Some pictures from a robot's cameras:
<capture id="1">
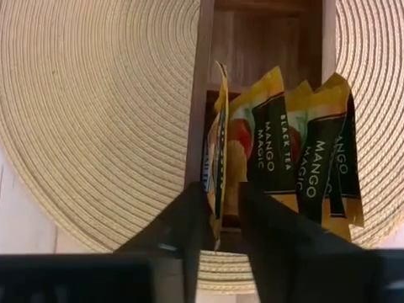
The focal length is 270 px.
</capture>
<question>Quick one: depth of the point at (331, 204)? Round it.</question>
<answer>11 centimetres</answer>
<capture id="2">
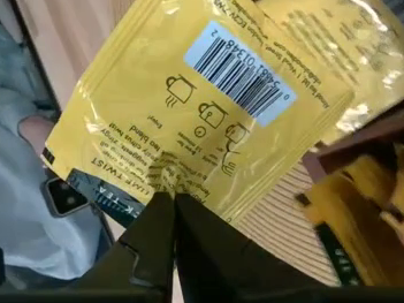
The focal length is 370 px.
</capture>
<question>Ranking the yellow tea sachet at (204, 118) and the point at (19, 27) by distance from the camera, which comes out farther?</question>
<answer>the point at (19, 27)</answer>
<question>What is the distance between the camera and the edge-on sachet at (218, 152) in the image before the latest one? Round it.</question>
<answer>11 centimetres</answer>
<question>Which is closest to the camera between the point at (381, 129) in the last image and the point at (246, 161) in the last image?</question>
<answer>the point at (246, 161) in the last image</answer>
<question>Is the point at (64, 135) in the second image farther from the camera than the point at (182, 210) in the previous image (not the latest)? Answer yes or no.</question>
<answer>yes</answer>
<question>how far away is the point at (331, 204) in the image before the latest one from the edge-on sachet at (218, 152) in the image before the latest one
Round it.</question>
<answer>5 centimetres</answer>
